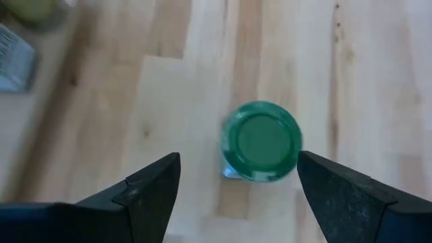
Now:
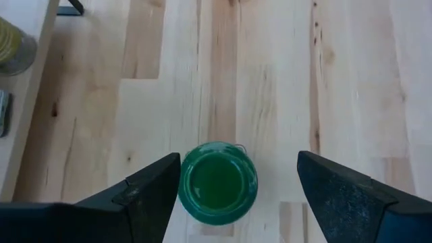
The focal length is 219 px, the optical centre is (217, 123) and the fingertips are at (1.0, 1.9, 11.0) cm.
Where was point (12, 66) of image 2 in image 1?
[44, 25]
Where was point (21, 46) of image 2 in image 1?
[57, 8]
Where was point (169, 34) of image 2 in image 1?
[196, 19]
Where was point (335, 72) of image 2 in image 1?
[354, 70]
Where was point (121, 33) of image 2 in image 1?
[148, 13]
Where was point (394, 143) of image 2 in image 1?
[411, 143]
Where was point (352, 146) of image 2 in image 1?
[369, 142]
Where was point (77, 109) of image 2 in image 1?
[98, 80]
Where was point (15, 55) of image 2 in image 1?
[50, 15]
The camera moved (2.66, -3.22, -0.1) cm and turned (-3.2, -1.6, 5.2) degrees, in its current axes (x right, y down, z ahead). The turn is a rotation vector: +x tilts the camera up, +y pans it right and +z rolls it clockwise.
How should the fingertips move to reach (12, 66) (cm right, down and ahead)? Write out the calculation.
Same point in image 1: (44, 25)
Lens distortion: small
Without the rotation = (44, 25) rotated by (3.2, 1.6, -5.2) degrees = (41, 28)
Parallax in y = 28 - 66 = -38 px
Pixels from centre = 28 - 123 = -95 px
Depth = (focal length * move down - pixels from centre * move ahead) / parallax = (219 * (-3.22) - (-95) * (-0.1)) / (-38) = (-705.18 - 9.5) / (-38) = -714.68 / (-38) = 18.8 cm
Right of the camera: about -17.8 cm
Down from the camera: about -4.9 cm
From the fingertips = (right, down, depth) - fingertips = (-17.8, -4.9, 18.8) - (1.0, 1.9, 11.0) = (-18.8, -6.8, 7.8) cm
Is that point where the fingertips would close? no
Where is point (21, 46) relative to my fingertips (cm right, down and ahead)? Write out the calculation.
Same point in image 1: (57, 8)
Lens distortion: small
Without the rotation = (57, 8) rotated by (3.2, 1.6, -5.2) degrees = (51, 10)
Parallax in y = 10 - 46 = -36 px
Pixels from centre = 10 - 123 = -113 px
Depth = (focal length * move down - pixels from centre * move ahead) / parallax = (219 * (-3.22) - (-113) * (-0.1)) / (-36) = (-705.18 - 11.3) / (-36) = -716.48 / (-36) = 19.9 cm
Right of the camera: about -18.0 cm
Down from the camera: about -7.0 cm
From the fingertips = (right, down, depth) - fingertips = (-18.0, -7.0, 19.9) - (1.0, 1.9, 11.0) = (-19.0, -8.9, 8.9) cm
Is that point where the fingertips would close? no
